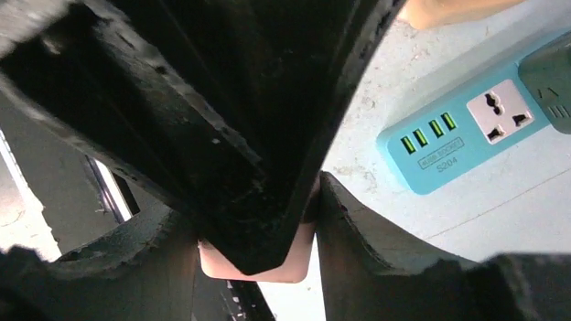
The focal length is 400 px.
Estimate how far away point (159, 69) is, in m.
0.07
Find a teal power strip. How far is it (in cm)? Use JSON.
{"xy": [437, 143], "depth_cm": 26.9}
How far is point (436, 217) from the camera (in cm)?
30.1
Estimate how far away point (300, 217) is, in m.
0.09
